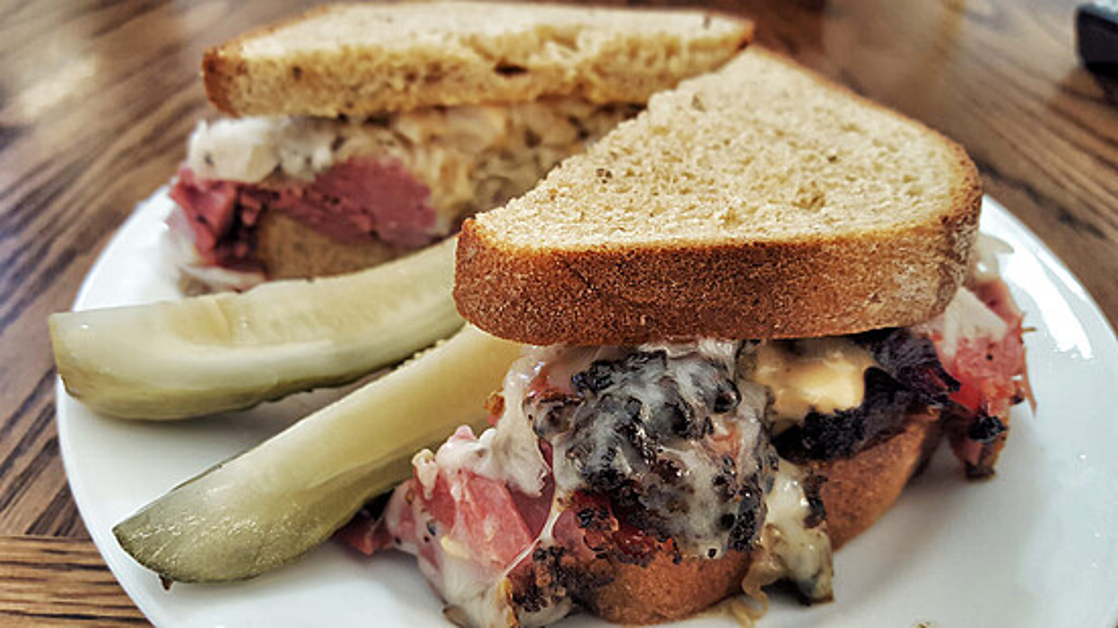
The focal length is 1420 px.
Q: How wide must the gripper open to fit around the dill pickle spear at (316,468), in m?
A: 0.02 metres
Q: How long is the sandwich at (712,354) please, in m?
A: 0.13 metres
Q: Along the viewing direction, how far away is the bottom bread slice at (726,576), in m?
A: 0.28 metres
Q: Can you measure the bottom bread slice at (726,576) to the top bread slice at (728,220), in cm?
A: 7 centimetres
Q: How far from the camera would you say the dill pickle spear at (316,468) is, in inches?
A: 11 inches
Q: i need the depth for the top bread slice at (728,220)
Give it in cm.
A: 29 centimetres
